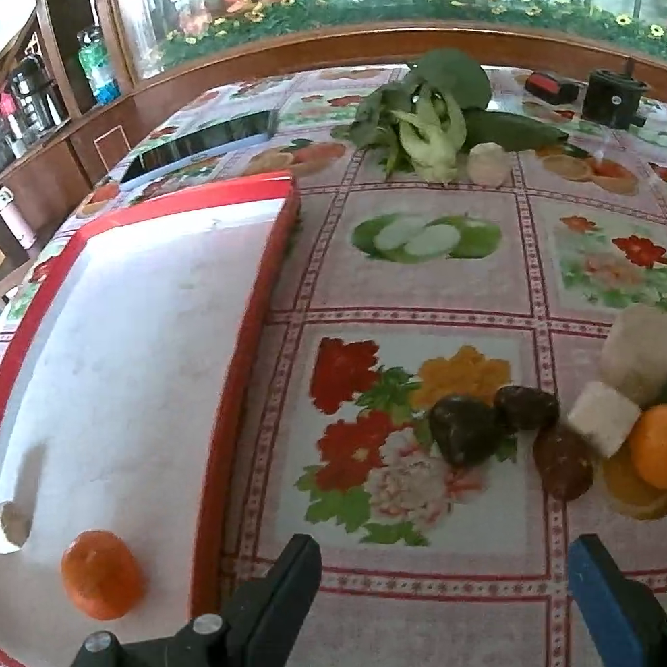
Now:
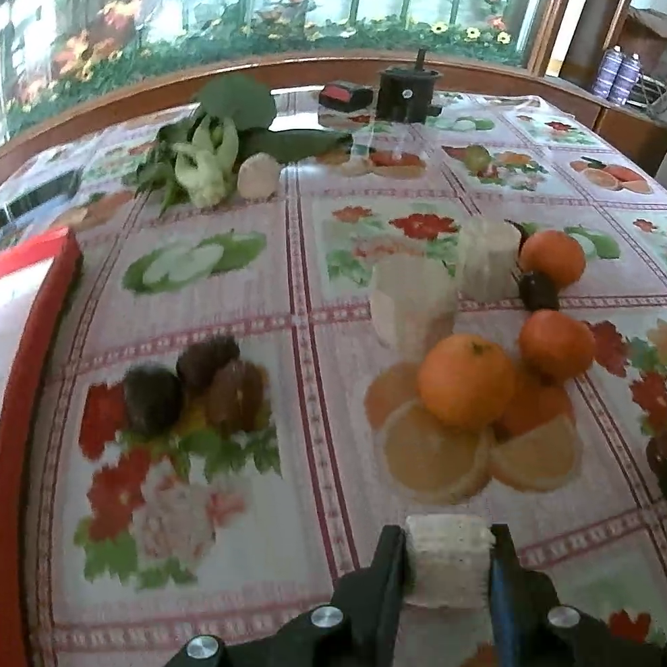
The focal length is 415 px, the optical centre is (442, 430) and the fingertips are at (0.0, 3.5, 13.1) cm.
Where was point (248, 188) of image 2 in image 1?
[479, 174]
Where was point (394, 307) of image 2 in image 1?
[637, 353]
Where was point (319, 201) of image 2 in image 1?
[547, 203]
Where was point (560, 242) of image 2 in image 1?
out of view
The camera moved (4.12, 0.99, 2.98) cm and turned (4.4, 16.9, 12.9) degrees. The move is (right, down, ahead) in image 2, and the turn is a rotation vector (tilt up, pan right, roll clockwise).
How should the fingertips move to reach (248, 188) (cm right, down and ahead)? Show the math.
Match in image 1: (479, 174)
Lens distortion: too large to triangulate
Depth ≈ 21.1 cm
Right of the camera ≈ -12.4 cm
Down from the camera ≈ -15.5 cm
Offset = (right, down, depth) - fingertips = (-12.4, -15.5, 21.1) - (0.0, 3.5, 13.1) = (-12.4, -19.0, 8.0) cm
If I closed now, would that point be between the fingertips? no
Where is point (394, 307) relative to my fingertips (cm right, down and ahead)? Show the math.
Match in image 1: (637, 353)
Lens distortion: too large to triangulate
Depth ≈ 15.0 cm
Right of the camera ≈ -1.8 cm
Down from the camera ≈ -4.6 cm
Offset = (right, down, depth) - fingertips = (-1.8, -4.6, 15.0) - (0.0, 3.5, 13.1) = (-1.8, -8.1, 1.9) cm
If I closed now, would that point be between the fingertips? no
